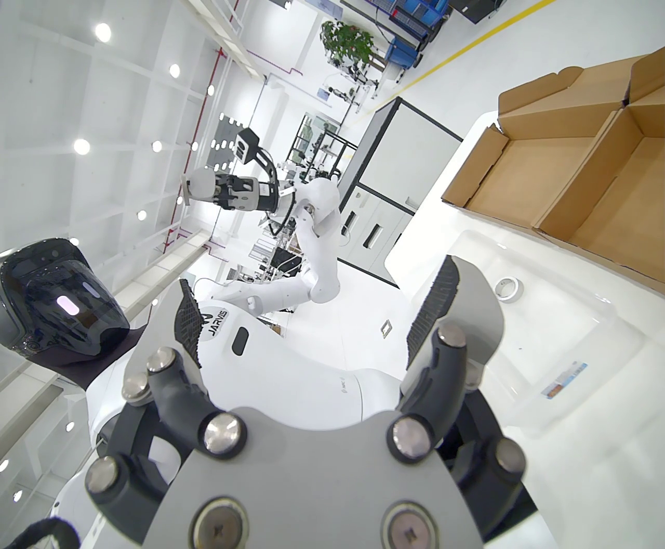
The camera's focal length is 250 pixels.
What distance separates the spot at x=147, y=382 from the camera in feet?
Roughly 0.3 feet.
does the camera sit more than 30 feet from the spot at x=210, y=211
No.
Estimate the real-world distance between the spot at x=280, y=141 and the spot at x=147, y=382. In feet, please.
Roughly 20.8 feet.
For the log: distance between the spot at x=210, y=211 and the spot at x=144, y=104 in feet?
Roughly 8.2 feet.
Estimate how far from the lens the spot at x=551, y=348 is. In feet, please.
Roughly 1.1 feet.
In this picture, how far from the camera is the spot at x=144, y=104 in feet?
Roughly 12.2 feet.
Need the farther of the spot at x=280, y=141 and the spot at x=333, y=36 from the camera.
The spot at x=280, y=141.
